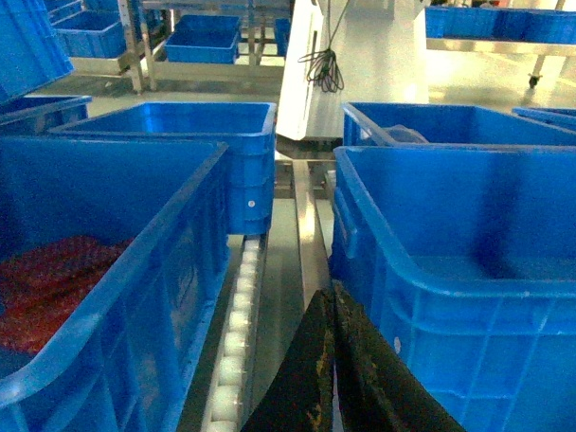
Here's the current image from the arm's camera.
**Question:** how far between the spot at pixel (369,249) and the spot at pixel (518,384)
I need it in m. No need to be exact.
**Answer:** 0.12 m.

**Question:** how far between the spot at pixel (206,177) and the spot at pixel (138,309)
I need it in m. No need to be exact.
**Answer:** 0.17 m.

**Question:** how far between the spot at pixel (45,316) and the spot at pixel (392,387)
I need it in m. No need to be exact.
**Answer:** 0.41 m.

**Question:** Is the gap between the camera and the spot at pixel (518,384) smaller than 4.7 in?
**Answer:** No.

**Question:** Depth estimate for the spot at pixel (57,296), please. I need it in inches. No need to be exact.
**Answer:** 17 in.

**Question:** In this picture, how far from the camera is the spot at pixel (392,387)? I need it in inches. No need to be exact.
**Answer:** 3 in.

